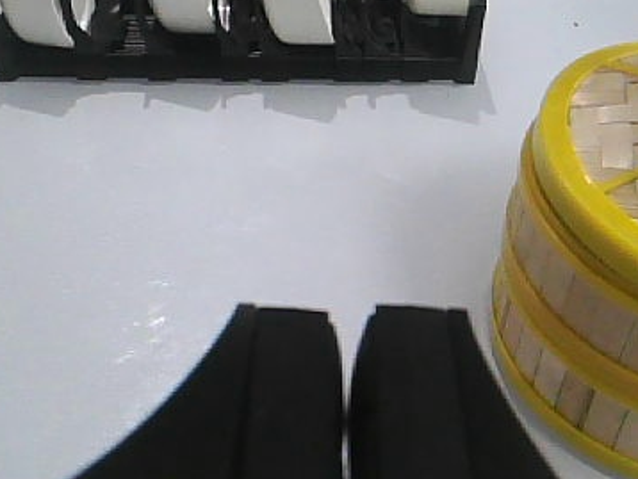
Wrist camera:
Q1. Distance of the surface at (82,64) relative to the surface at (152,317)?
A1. 0.270 meters.

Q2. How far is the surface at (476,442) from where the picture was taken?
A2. 0.089 meters.

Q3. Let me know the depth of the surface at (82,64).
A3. 0.717 meters.

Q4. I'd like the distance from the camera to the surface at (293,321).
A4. 0.110 meters.

